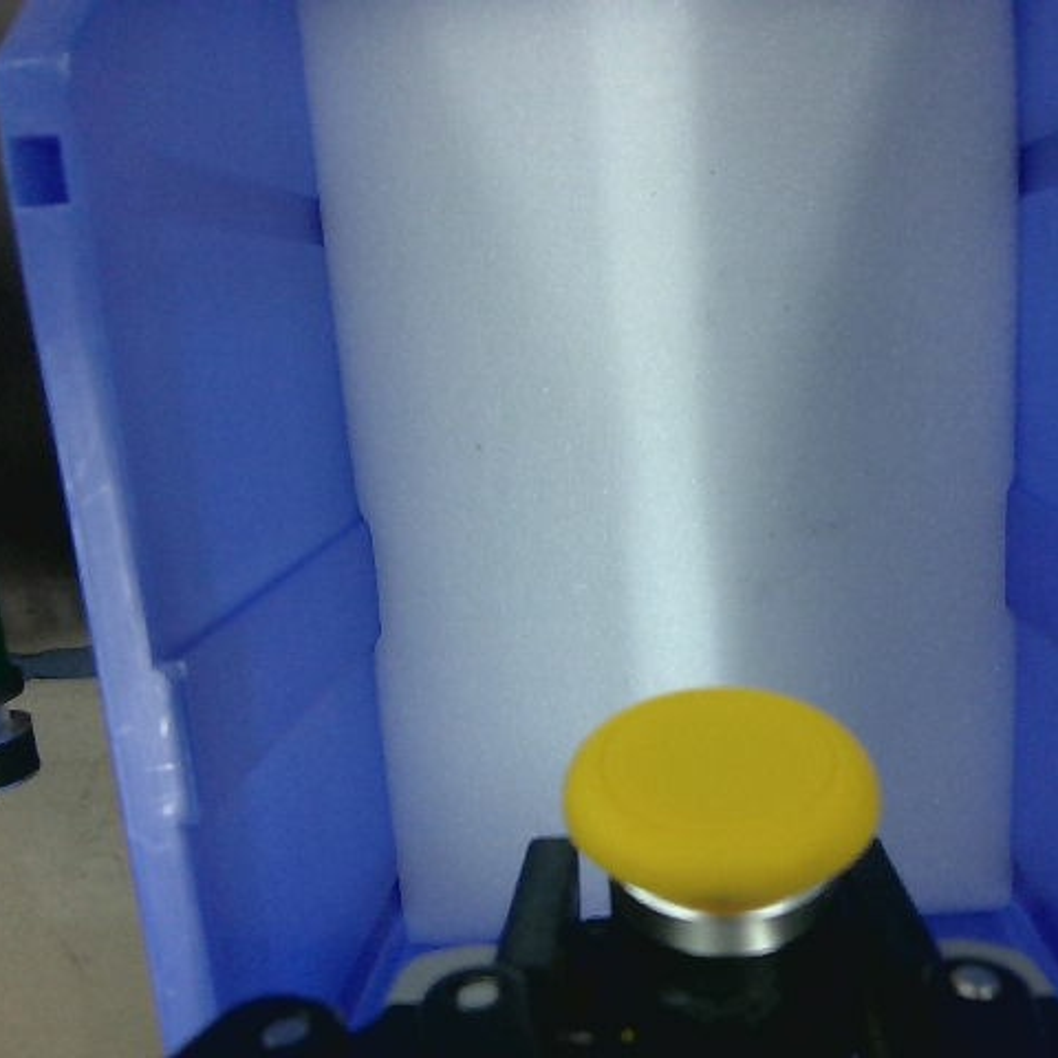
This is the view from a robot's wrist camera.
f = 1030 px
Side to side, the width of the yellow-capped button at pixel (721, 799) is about 1.5 inches.
